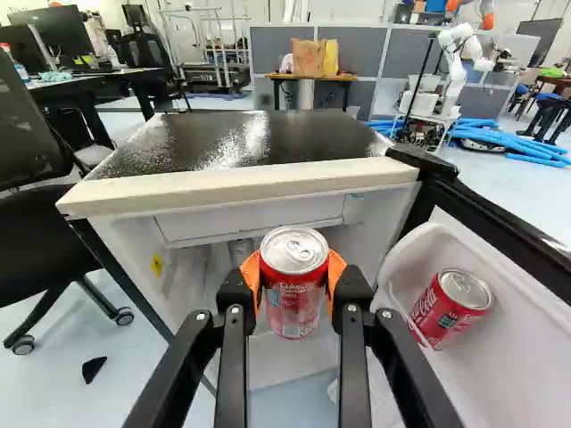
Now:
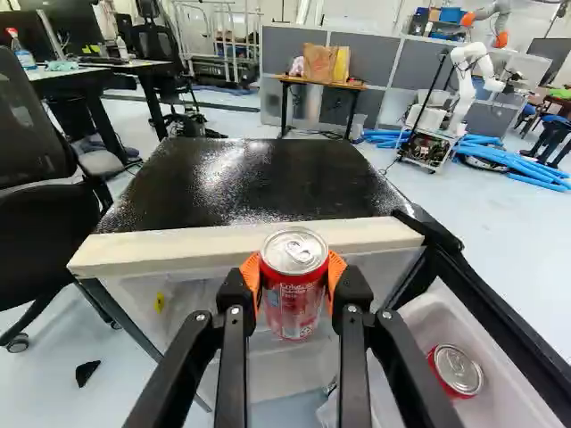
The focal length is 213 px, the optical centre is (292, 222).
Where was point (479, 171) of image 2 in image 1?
[476, 153]
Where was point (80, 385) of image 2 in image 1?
[87, 381]
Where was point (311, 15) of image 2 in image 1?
[297, 15]
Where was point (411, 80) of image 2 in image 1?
[401, 69]
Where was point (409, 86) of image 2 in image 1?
[399, 76]
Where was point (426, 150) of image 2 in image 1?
[421, 135]
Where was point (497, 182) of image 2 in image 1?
[495, 162]
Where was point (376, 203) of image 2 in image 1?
[368, 151]
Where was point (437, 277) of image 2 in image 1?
[436, 206]
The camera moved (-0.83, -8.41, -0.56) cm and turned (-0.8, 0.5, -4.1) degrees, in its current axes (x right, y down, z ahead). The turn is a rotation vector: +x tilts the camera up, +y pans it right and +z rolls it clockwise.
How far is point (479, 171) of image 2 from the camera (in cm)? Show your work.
Match in image 1: (476, 153)
Lens distortion: small
With the camera's turn undone = (476, 153) rotated by (0.8, -0.5, 4.1) degrees = (478, 163)
Disparity in y = 163 - 171 = -8 px, too small to triangulate
Depth by eye ≈ 261.1 cm
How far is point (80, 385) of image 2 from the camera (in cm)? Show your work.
Match in image 1: (87, 381)
Lens distortion: too large to triangulate
Depth by eye ≈ 72.8 cm
